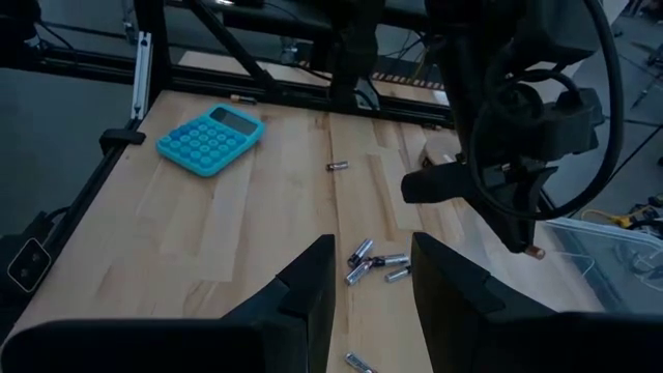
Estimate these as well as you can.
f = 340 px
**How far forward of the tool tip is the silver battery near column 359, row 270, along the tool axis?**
10.9 inches

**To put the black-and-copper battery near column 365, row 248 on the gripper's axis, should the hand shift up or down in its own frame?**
down

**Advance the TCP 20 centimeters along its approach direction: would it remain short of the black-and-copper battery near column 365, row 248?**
yes

